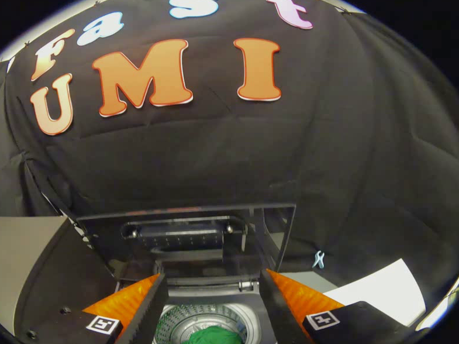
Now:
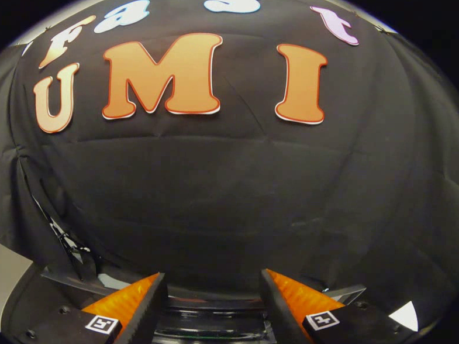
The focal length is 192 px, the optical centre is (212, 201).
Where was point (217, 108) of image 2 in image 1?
[190, 98]
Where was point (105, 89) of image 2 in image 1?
[99, 93]
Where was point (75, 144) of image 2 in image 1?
[78, 140]
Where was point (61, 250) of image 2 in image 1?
[73, 236]
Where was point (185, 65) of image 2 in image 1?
[160, 67]
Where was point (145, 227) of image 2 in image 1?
[146, 203]
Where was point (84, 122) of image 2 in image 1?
[84, 121]
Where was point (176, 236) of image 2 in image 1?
[174, 208]
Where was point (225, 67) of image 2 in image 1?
[193, 65]
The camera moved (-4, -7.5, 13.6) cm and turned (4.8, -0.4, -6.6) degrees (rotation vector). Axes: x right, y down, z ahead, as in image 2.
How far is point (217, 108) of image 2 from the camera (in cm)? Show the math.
Match in image 1: (190, 98)
Lens distortion: too large to triangulate
Depth by eye ≈ 49.0 cm
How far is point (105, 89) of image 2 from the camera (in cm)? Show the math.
Match in image 1: (99, 93)
Lens distortion: too large to triangulate
Depth by eye ≈ 45.5 cm
